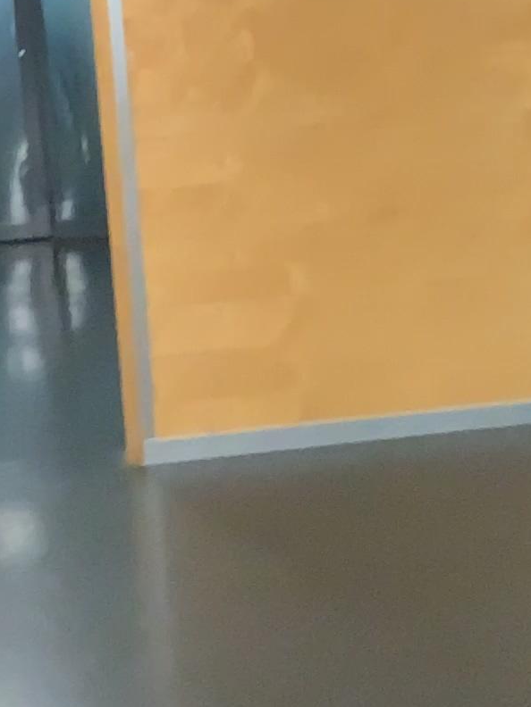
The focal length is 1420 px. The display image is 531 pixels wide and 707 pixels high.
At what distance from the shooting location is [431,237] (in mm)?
4189

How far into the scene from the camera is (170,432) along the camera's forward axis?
4.25 m

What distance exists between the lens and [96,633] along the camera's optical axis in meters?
3.21

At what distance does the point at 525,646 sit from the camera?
3.04m

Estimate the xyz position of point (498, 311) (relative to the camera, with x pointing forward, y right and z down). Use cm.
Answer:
(428, 70, -13)

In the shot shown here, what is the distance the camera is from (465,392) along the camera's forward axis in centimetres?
434

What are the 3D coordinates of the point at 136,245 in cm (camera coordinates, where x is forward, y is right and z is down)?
(405, -37, -31)

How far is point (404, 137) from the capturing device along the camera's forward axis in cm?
410

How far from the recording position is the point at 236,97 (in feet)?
13.1

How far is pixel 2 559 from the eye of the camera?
3.59 m

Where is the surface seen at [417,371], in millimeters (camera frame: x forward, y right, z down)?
(4299, 459, 55)

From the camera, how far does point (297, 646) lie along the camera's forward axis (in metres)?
3.11
